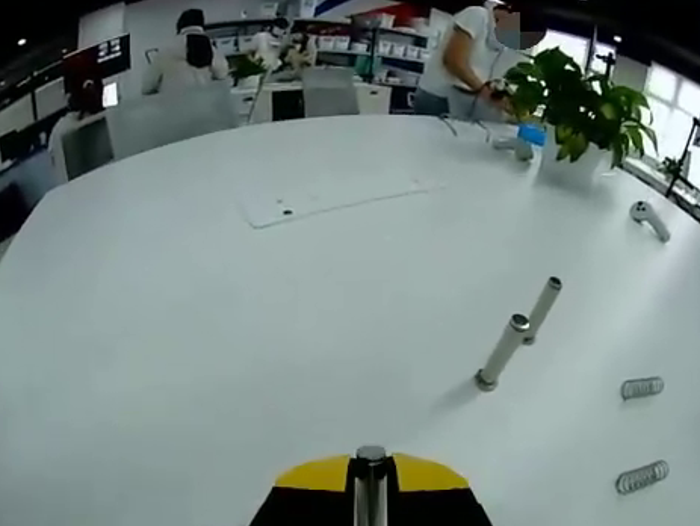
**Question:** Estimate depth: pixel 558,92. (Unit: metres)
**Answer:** 0.507

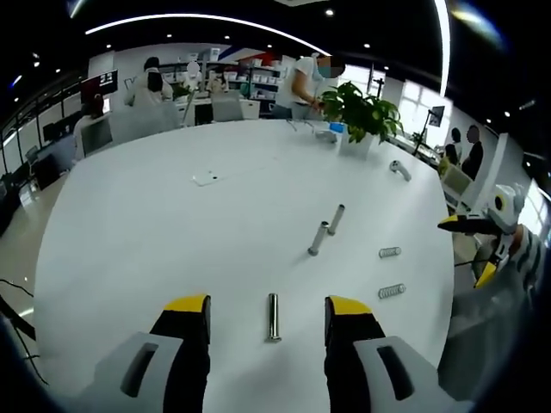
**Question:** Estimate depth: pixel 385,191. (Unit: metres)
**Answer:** 0.498

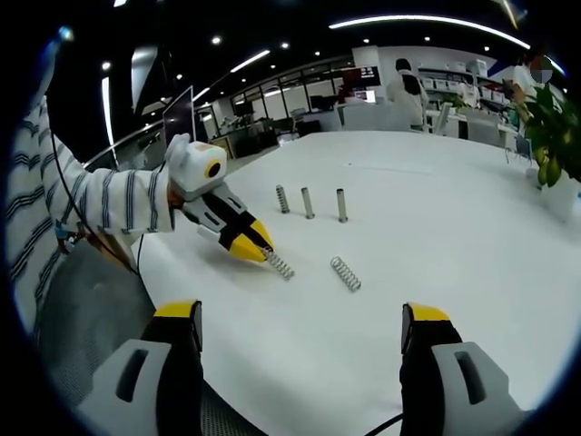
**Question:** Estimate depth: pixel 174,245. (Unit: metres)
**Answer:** 0.384

